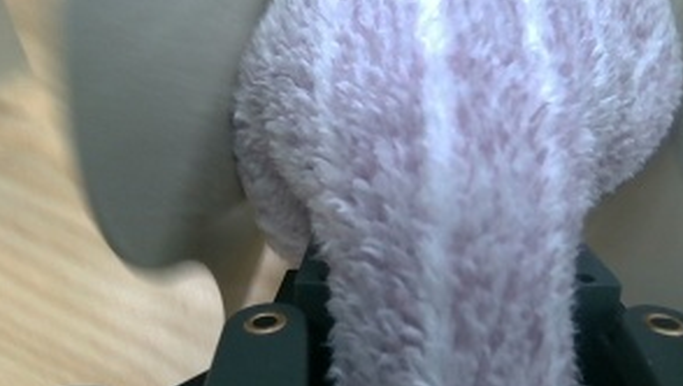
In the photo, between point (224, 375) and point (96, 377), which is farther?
point (96, 377)

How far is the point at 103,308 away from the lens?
168mm

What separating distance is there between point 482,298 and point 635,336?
0.023 meters

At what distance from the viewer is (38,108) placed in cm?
22.6

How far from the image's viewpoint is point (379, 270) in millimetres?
69

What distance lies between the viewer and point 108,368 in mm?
155

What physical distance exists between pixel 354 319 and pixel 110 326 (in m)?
0.122

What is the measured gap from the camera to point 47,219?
0.189 meters

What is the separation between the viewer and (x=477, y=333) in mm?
64

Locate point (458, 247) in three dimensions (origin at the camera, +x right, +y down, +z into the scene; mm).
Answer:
(16, 7, 66)

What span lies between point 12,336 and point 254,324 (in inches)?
4.79

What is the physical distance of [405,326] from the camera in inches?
2.58

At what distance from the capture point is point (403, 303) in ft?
0.218

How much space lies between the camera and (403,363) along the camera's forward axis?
6.5cm

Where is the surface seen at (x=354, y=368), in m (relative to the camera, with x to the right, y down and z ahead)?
(0.002, 0.024, 0.068)

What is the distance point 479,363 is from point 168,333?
127mm

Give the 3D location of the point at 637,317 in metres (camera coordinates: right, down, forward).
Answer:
(0.043, 0.018, 0.068)

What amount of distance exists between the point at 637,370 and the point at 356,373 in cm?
3.7

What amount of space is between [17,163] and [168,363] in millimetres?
104
